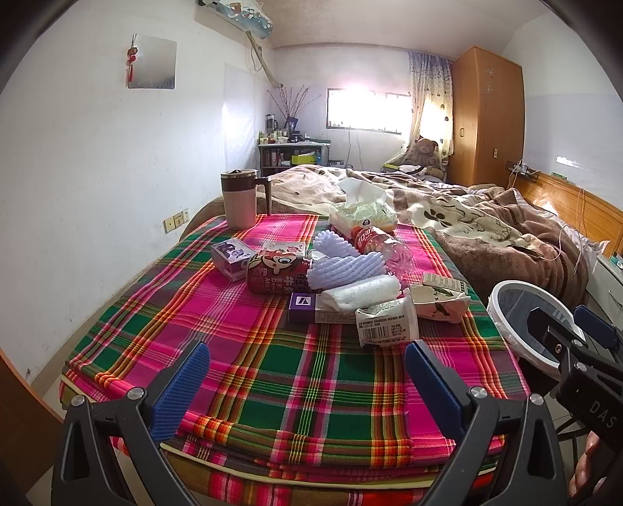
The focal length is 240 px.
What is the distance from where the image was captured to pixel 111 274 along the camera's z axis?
3.177 ft

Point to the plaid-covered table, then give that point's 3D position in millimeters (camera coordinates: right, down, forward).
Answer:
(241, 362), at (-69, 91, 228)

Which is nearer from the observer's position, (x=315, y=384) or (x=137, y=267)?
(x=315, y=384)

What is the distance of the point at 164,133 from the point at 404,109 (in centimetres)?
244.7

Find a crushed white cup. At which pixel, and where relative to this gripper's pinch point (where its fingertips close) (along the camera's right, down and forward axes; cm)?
(388,321), offset (7.6, 1.1, 8.7)

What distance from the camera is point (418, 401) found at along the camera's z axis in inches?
7.26

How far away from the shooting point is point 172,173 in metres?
1.268

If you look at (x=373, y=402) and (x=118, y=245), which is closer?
(x=373, y=402)

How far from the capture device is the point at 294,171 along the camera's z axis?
143.2 cm

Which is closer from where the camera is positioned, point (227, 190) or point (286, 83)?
point (227, 190)

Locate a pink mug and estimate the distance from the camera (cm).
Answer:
(238, 204), 51.5 cm

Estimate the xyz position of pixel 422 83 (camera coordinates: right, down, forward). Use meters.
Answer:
(1.249, -2.097, 1.798)

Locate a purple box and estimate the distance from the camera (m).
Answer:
(302,308), 0.277 m

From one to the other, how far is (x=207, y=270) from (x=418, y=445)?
385mm

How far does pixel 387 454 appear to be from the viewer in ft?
0.462

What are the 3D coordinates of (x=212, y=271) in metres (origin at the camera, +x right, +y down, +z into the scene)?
(-0.160, -0.003, 0.377)

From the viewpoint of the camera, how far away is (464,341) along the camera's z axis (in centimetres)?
24.5

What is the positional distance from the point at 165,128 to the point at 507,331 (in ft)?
5.690

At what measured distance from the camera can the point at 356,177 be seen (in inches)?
54.91

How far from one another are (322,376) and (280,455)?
0.090 meters

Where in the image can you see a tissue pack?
(362, 216)

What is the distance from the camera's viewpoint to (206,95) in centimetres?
131.0

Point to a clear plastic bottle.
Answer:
[384,247]
